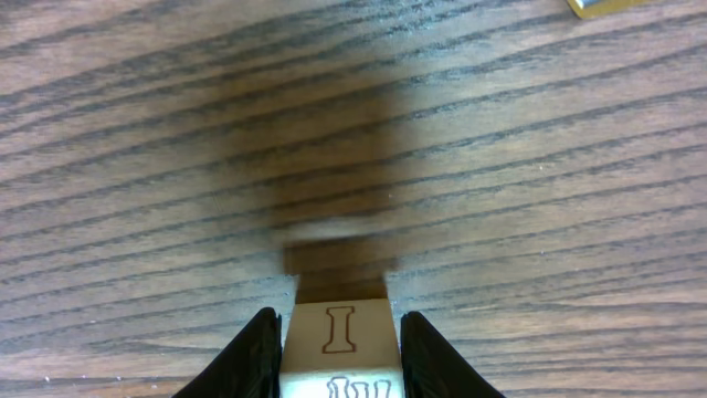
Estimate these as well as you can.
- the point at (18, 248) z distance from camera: 0.11 metres
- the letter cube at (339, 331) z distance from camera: 0.10 metres
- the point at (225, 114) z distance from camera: 0.10 metres
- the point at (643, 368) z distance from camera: 0.12 metres
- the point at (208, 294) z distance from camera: 0.11 metres
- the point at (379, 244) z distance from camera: 0.11 metres
